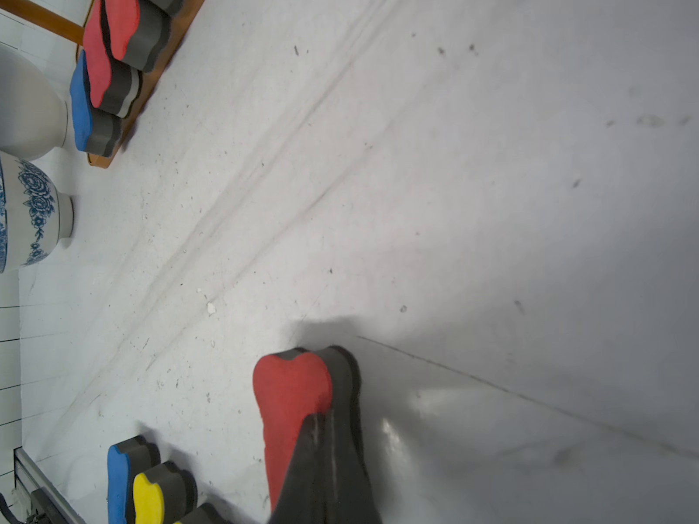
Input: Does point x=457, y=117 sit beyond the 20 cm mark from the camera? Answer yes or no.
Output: no
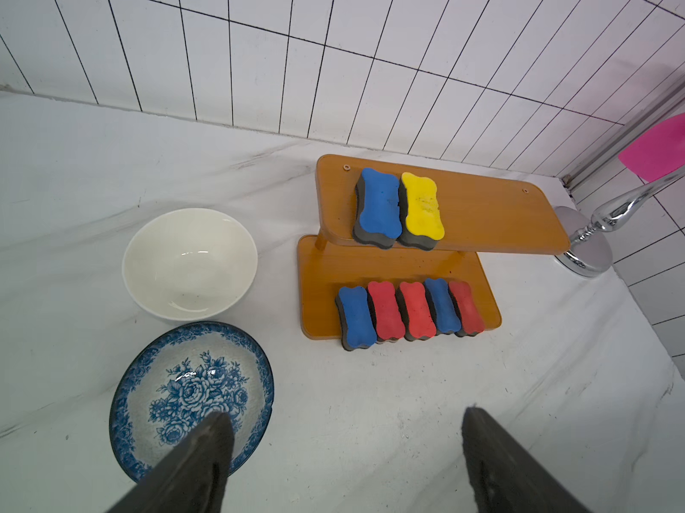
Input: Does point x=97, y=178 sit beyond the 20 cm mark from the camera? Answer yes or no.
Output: yes
